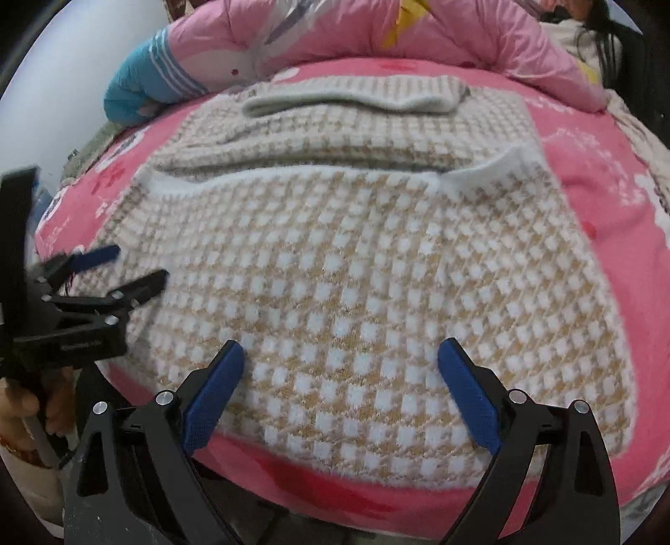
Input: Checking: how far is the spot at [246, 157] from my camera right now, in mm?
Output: 172 millimetres
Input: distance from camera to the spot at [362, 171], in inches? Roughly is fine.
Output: 6 inches
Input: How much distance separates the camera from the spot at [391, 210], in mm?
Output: 134 millimetres
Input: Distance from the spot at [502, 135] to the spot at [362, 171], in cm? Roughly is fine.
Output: 13 centimetres
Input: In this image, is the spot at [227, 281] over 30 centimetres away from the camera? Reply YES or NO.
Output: NO
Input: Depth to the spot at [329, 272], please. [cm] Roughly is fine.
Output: 12 centimetres
